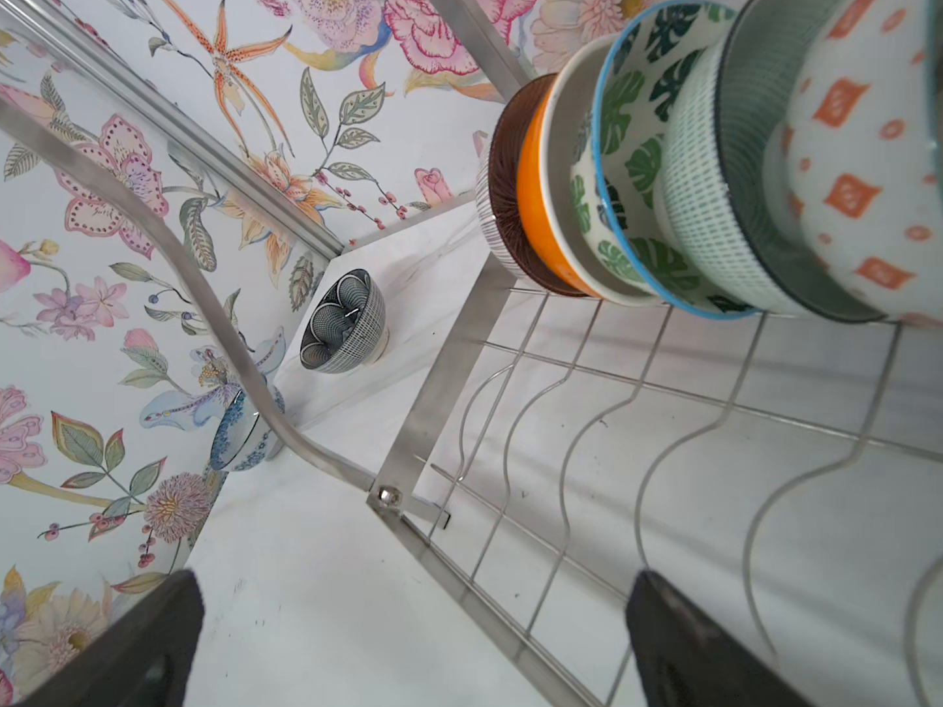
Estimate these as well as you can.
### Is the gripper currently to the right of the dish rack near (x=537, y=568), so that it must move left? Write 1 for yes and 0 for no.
0

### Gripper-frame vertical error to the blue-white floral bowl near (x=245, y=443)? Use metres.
Down by 0.221 m.

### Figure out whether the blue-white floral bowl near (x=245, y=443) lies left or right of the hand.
Left.

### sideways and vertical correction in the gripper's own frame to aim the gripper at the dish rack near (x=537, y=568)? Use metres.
Right by 0.073 m, then down by 0.125 m.

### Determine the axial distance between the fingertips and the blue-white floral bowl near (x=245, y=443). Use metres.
About 0.328 m.

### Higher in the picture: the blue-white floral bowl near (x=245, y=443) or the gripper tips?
The blue-white floral bowl near (x=245, y=443).

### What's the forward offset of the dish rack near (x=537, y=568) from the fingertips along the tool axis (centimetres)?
About 10.2 cm.

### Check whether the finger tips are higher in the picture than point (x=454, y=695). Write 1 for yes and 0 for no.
1.

